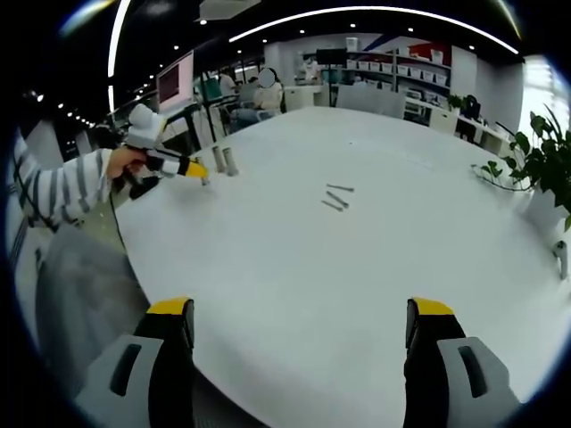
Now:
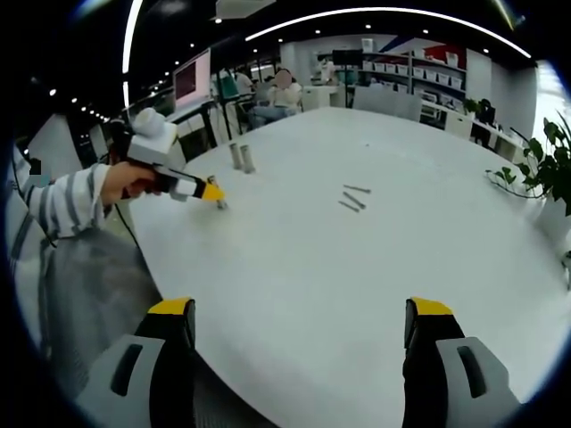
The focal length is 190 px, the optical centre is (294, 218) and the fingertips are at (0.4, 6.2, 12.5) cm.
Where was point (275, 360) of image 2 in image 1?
[268, 361]
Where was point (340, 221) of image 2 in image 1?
[325, 220]
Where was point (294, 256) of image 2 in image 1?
[280, 257]
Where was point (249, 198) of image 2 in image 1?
[233, 199]
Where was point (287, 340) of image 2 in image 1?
[279, 340]
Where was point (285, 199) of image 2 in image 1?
[269, 200]
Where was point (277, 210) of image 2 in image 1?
[261, 212]
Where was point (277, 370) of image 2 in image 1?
[272, 371]
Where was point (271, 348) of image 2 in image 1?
[264, 349]
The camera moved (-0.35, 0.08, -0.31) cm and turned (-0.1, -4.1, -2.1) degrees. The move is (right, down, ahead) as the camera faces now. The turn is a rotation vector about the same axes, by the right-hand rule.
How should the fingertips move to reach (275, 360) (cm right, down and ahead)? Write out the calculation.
Same point in image 1: (268, 361)
Lens distortion: too large to triangulate
Estimated depth ~ 14.4 cm
Right of the camera ~ -1.9 cm
Down from the camera ~ 13.7 cm
Offset = (right, down, depth) - fingertips = (-1.9, 13.7, 14.4) - (0.4, 6.2, 12.5) = (-2.3, 7.5, 1.9) cm
Between the fingers? no
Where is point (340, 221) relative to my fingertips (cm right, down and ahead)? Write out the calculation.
Same point in image 1: (325, 220)
Lens distortion: small
Without the rotation = (325, 220) rotated by (0.1, 4.1, 2.1) degrees = (339, 221)
Parallax in x = 339 - 340 = -1 px, too small to triangulate
Estimated depth ~ 27.8 cm
Right of the camera = (x - centre x) * depth / focal length = (340 - 294) * 27.8 / 190 = 6.7 cm
Down from the camera = (y - centre y) * depth / focal length = (221 - 218) * 27.8 / 190 = 0.4 cm
Offset = (right, down, depth) - fingertips = (6.7, 0.4, 27.8) - (0.4, 6.2, 12.5) = (6.3, -5.8, 15.3) cm
Between the fingers? no
